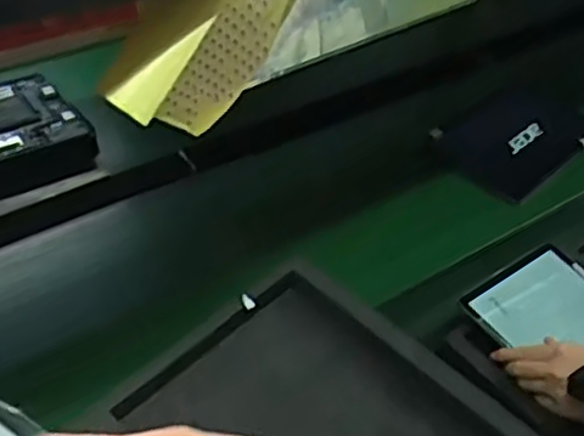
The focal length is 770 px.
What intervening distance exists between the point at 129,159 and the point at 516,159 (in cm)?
56.4

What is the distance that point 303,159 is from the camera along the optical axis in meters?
1.54

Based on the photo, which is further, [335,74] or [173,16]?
[335,74]

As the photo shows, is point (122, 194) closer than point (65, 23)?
No

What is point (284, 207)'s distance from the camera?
157.6 cm

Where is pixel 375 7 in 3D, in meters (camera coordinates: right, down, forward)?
(0.121, -0.302, 1.128)

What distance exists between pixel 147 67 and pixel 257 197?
3.859 feet

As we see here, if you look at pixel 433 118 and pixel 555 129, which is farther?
pixel 433 118

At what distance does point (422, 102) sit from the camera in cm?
143.8

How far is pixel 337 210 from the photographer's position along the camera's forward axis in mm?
1509

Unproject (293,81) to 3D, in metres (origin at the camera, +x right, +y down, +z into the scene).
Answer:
(0.004, -0.259, 1.495)

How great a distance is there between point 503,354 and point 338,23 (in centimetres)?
53.0

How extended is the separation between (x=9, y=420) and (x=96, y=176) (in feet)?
2.89

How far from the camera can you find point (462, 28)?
4.455 feet

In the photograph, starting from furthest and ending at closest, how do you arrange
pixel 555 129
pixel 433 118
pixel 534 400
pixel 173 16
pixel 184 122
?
pixel 433 118
pixel 555 129
pixel 534 400
pixel 184 122
pixel 173 16

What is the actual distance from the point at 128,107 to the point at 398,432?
296 millimetres

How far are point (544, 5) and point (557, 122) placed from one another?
0.18 m

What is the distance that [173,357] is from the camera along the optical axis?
22.80 inches

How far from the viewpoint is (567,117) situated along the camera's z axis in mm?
1175

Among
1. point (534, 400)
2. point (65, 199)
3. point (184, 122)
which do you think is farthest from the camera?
point (65, 199)

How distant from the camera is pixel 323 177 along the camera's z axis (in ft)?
5.01

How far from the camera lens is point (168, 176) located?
1.07 meters

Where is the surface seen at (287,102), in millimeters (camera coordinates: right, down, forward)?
(-7, -223, 1514)
